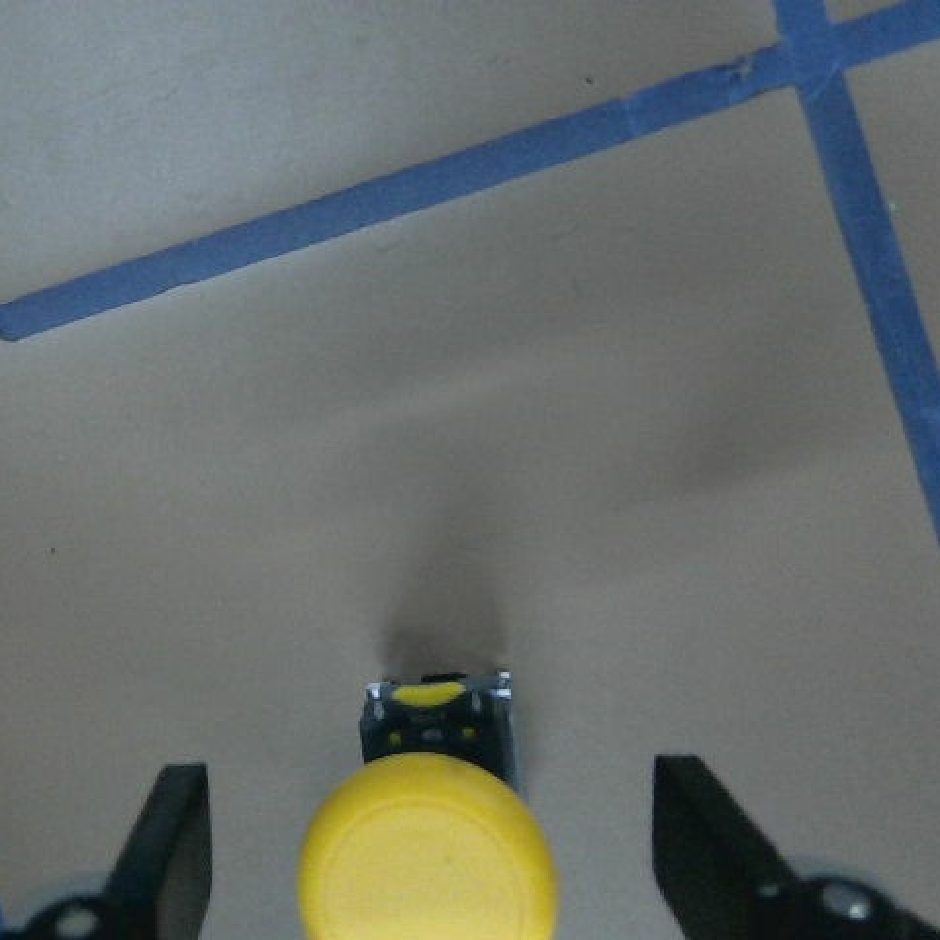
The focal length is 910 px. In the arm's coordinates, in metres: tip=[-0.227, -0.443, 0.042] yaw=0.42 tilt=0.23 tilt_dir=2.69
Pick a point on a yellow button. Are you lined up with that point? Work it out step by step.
Yellow button: at (423, 850)
Where the gripper would land: (427, 798)
Error right in the picture ≈ 0.000 m
Error up in the picture ≈ -0.007 m
Picture right, in the arm's axes = (cos(yaw), sin(yaw)) = (cos(0.42), sin(0.42)) = (0.913, 0.408)
Picture up, in the arm's axes = (-sin(yaw), cos(yaw)) = (-0.408, 0.913)
Move = error right × picture right + error up × picture up = 0.000 × (0.913, 0.408) + (-0.007) × (-0.408, 0.913) = (0.003, -0.006) m
Target = tip + move = (-0.227, -0.443) + (0.003, -0.006) = (-0.224, -0.449) m
Length of the move = √(0.003² + (-0.006)²) = 0.007 m
Lined up (within 0.02 m)? 0.007 < 0.02, so yes
